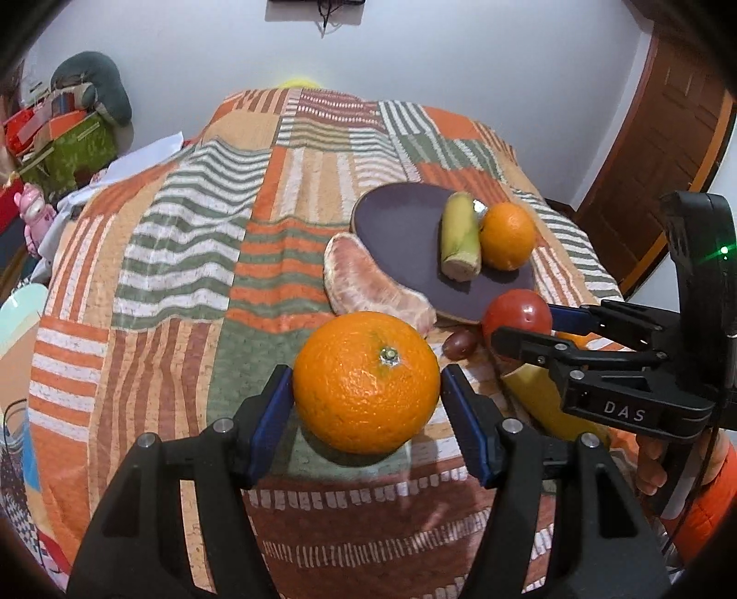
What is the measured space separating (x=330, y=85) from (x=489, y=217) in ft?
4.018

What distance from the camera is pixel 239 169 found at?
30.1 centimetres

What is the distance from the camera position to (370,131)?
44.1 cm

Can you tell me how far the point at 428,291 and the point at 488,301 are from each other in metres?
0.061

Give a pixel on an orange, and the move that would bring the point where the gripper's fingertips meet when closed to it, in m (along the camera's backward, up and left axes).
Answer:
(365, 379), offset (0.033, 0.005, 0.001)

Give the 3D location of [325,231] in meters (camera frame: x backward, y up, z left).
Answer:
(-0.254, 0.060, 0.041)

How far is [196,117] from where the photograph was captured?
966 millimetres

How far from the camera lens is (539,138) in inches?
52.87

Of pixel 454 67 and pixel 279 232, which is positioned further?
pixel 454 67

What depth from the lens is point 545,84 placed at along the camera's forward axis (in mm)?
1030

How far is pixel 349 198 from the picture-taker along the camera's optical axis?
11.78 inches

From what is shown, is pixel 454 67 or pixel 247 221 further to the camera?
pixel 454 67

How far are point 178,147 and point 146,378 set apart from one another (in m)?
0.703

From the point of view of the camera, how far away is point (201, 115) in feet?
3.182

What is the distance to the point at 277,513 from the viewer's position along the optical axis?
101mm

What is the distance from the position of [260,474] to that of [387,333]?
70 millimetres

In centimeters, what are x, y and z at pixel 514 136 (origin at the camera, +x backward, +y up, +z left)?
(-133.7, 96.2, -86.9)

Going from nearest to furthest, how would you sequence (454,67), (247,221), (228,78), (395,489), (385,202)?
1. (395,489)
2. (247,221)
3. (385,202)
4. (228,78)
5. (454,67)
